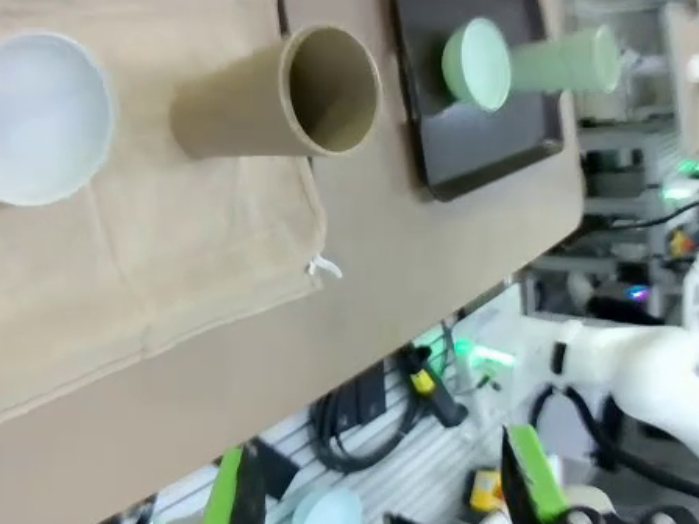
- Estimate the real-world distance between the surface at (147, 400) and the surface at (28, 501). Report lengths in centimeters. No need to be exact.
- approximately 14cm
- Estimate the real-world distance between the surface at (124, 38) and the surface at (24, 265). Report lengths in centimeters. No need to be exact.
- approximately 19cm
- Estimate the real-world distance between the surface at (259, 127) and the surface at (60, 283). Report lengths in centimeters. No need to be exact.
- approximately 19cm
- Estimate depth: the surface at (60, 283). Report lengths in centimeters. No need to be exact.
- approximately 39cm
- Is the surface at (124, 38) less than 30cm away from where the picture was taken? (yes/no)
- no
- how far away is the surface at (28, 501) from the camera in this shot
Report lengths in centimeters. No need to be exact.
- approximately 39cm
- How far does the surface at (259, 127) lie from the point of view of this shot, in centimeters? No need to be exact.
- approximately 36cm
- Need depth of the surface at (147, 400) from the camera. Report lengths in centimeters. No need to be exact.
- approximately 48cm
